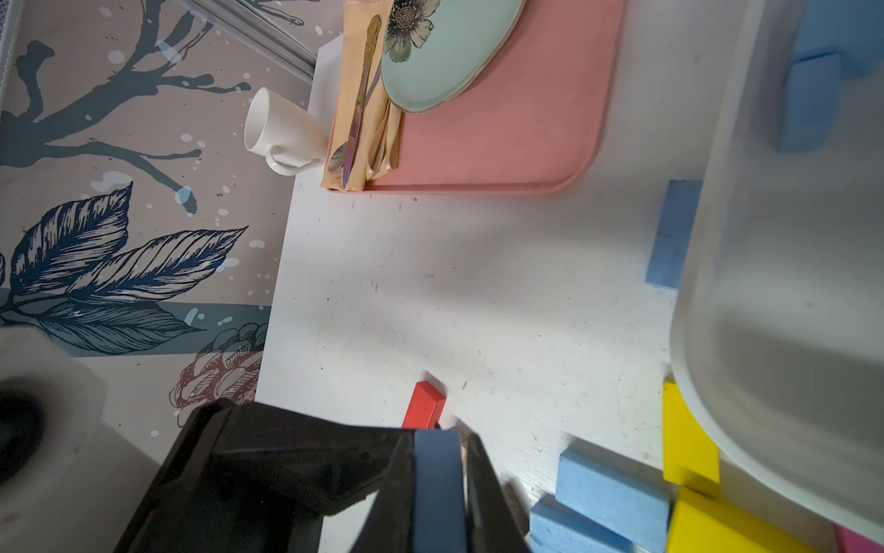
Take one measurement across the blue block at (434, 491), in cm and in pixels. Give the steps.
True span ≈ 1.2 cm
Opposite edges: (414, 491), (464, 491)
Span in pixels = 464 - 414 = 50 px
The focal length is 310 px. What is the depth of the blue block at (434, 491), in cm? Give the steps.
Distance from the camera = focal length * true span / span in pixels = 310 * 1.2 / 50 = 7.4 cm
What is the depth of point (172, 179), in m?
0.50
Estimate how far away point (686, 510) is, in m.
0.15
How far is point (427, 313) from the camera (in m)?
0.32
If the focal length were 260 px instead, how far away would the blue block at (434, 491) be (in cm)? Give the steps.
Distance from the camera = focal length * true span / span in pixels = 260 * 1.2 / 50 = 6.2 cm
